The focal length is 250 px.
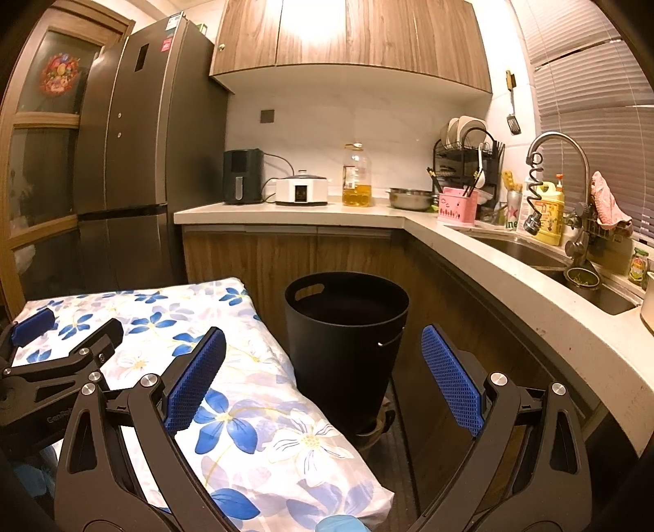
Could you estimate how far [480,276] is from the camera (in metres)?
0.381

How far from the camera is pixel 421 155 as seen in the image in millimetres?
1371

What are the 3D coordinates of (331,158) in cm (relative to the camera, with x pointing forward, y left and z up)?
(140.3, -4.6, 60.9)

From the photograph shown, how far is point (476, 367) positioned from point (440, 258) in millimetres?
619

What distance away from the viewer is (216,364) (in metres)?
0.099

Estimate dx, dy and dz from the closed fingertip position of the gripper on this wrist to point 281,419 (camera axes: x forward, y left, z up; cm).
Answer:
(13.1, 5.3, -16.1)

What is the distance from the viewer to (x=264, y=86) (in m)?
1.207

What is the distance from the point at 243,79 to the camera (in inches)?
42.18

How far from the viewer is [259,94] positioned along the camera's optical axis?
129.0 centimetres

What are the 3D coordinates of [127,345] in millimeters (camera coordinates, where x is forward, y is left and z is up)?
(316, 344, -150)

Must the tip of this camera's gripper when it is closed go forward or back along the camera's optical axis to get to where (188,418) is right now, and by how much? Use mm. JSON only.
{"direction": "back", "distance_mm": 61}

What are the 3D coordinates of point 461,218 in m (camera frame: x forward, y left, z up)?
(0.801, -0.502, 0.151)

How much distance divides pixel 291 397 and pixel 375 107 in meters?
1.542

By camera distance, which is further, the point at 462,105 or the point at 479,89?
the point at 462,105

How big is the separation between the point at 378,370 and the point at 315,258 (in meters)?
0.658

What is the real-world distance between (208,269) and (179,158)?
53.5 centimetres

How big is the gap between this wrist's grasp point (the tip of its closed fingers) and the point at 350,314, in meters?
0.436

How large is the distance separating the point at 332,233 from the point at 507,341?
0.753 meters

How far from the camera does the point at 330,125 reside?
1.345 m

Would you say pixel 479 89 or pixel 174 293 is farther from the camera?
pixel 479 89

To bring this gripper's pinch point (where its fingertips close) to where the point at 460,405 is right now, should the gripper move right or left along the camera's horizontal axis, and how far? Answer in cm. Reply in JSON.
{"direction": "right", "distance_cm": 5.0}

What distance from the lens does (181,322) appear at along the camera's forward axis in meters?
0.430

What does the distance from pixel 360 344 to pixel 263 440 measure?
0.627 ft

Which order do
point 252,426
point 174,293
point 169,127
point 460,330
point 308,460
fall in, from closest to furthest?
1. point 308,460
2. point 252,426
3. point 460,330
4. point 174,293
5. point 169,127

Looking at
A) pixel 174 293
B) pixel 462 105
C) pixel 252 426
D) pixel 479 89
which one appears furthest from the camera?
pixel 462 105

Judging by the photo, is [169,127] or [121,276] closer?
[169,127]

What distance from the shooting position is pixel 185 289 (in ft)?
1.965
